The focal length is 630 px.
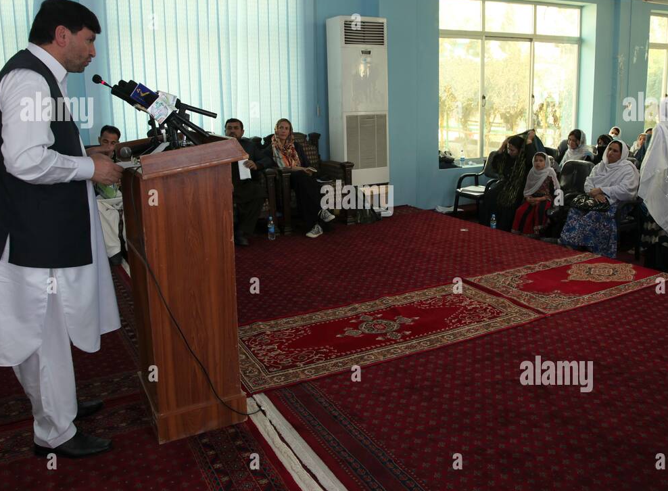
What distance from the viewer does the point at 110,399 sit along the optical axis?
116 inches

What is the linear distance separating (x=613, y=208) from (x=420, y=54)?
3.36 meters

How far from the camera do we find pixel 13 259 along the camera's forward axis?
85.5 inches

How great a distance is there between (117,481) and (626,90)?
996cm

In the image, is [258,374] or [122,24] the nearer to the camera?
[258,374]

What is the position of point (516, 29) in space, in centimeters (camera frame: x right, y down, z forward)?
(262, -311, 883)

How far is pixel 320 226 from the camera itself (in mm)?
6413

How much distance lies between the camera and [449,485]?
2219 mm

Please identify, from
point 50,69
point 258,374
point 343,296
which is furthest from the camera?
point 343,296

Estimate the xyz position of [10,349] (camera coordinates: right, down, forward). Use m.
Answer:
(-1.11, 0.36, 2.20)

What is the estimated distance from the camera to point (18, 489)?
2.27m

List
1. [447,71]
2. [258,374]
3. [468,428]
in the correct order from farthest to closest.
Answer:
1. [447,71]
2. [258,374]
3. [468,428]

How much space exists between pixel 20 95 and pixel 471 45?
7.36 meters

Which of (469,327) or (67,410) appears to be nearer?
(67,410)

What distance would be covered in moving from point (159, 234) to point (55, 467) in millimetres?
955

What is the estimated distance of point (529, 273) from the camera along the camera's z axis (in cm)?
473

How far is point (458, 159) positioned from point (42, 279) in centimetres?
707

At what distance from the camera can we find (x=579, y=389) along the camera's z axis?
293cm

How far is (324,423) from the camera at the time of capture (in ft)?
8.85

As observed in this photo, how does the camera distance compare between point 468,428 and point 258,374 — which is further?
point 258,374

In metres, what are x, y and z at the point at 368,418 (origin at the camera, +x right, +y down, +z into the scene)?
(0.15, 0.75, 2.72)

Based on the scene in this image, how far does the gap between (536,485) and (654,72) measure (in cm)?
1052

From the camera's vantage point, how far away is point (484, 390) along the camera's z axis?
2.94 m
